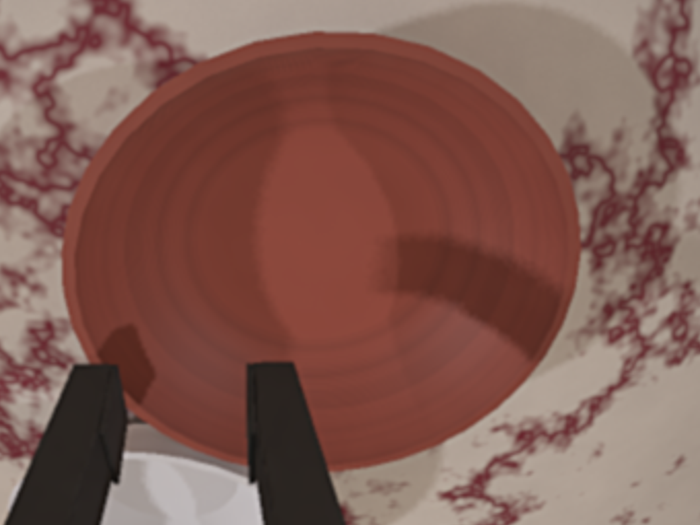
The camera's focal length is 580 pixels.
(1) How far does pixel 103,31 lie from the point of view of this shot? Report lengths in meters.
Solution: ~0.117 m
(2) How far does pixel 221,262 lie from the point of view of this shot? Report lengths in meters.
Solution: ~0.150 m
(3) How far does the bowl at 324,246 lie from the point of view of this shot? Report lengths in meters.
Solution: ~0.151 m
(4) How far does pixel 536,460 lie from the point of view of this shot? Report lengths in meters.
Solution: ~0.221 m
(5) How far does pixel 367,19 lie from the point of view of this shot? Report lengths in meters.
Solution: ~0.125 m
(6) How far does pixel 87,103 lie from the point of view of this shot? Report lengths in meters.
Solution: ~0.126 m
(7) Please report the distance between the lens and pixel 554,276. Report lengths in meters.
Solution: ~0.136 m
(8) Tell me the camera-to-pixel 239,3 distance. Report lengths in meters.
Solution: ~0.119 m
